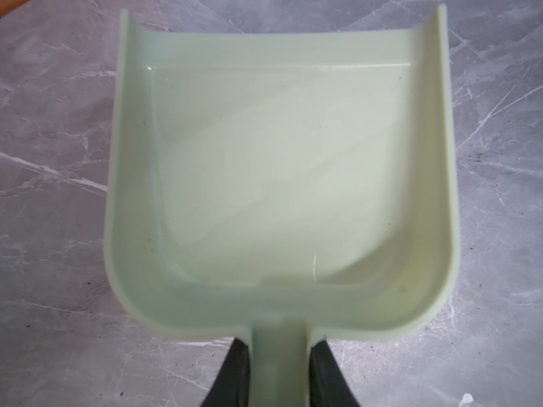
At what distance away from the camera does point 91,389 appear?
0.221 m

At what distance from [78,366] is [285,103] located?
292mm

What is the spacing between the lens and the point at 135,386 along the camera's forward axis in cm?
21.7

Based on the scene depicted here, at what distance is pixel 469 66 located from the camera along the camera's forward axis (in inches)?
8.75

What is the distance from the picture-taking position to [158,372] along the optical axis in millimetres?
216

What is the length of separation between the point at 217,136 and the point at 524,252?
276mm

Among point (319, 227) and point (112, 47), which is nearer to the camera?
point (319, 227)

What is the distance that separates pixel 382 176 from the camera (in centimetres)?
9.9

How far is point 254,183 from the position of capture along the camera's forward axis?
0.341 feet

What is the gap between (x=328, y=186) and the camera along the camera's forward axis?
0.102 meters

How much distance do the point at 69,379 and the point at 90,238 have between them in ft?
0.402

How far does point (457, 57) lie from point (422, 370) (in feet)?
0.928

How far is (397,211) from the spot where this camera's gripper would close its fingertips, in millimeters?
69

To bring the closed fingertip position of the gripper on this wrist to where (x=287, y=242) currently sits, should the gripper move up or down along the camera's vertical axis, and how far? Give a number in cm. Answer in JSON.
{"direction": "up", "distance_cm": 3.3}

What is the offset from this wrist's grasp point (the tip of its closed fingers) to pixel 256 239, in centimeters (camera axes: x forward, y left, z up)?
(1.0, 1.0, 3.4)

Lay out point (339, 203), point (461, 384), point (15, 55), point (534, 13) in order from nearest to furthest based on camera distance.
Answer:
point (339, 203)
point (461, 384)
point (534, 13)
point (15, 55)

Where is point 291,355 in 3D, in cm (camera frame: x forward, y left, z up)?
(7.5, -0.7, -4.6)

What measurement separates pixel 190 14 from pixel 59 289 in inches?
12.23

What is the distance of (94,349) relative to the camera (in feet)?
0.739

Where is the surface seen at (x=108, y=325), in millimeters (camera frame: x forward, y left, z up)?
(227, 156, -110)

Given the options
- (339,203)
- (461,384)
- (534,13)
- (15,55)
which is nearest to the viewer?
(339,203)

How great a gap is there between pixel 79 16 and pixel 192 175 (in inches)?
13.00

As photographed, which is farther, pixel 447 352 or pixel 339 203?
pixel 447 352

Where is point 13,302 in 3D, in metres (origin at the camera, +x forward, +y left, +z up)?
(0.240, 0.259, -0.092)

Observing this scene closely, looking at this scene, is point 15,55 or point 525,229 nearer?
point 525,229

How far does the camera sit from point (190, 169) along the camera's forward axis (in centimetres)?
10.6

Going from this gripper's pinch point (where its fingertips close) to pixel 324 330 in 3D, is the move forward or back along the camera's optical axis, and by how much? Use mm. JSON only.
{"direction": "back", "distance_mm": 21}
